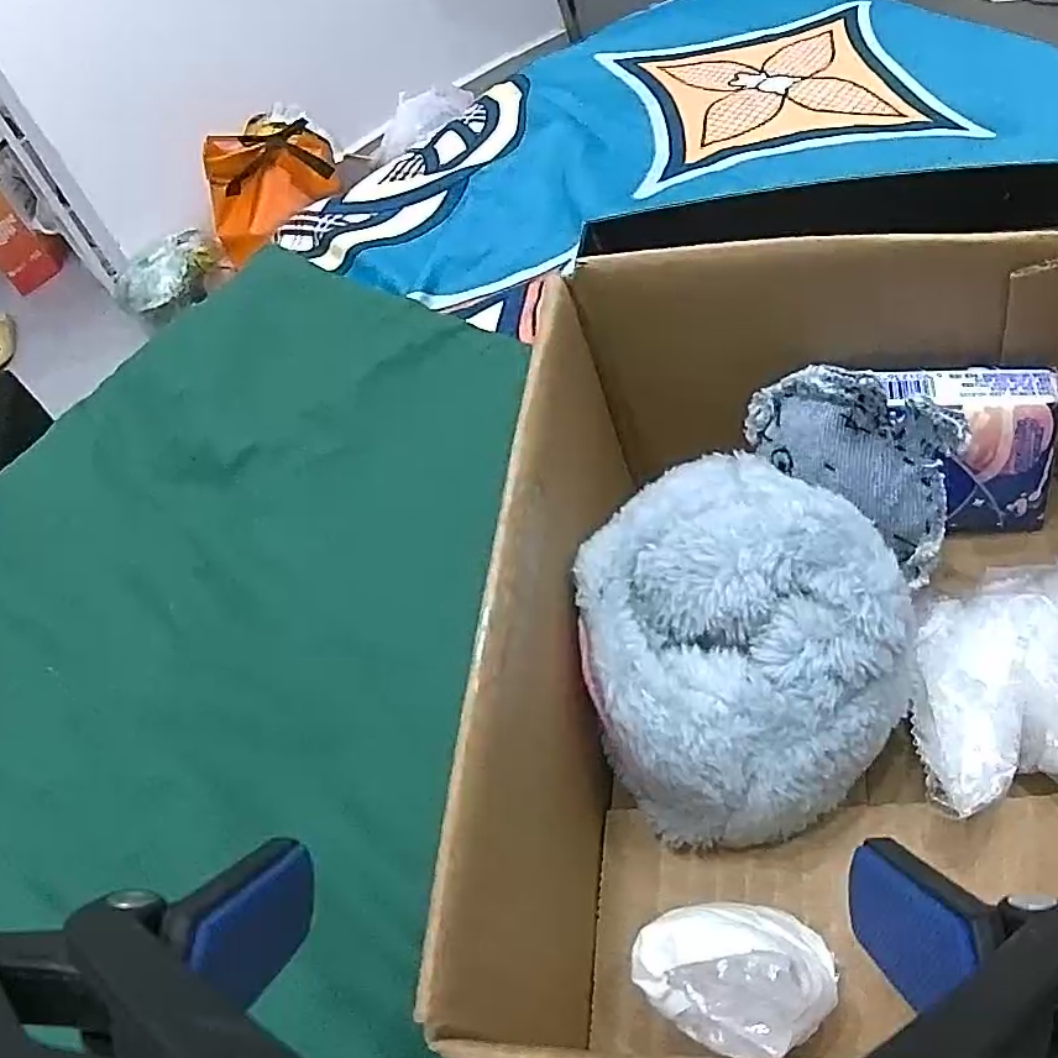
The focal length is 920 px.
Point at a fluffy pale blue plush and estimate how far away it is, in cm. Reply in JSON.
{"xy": [744, 611], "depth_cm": 18.9}
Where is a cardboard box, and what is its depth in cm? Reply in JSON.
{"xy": [655, 349], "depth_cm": 24.0}
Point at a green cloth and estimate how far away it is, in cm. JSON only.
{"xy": [195, 638], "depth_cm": 33.1}
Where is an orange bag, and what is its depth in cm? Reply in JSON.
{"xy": [271, 169], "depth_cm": 106.2}
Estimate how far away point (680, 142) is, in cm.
42.1
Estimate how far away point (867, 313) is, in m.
0.22
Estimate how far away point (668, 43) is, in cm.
48.3
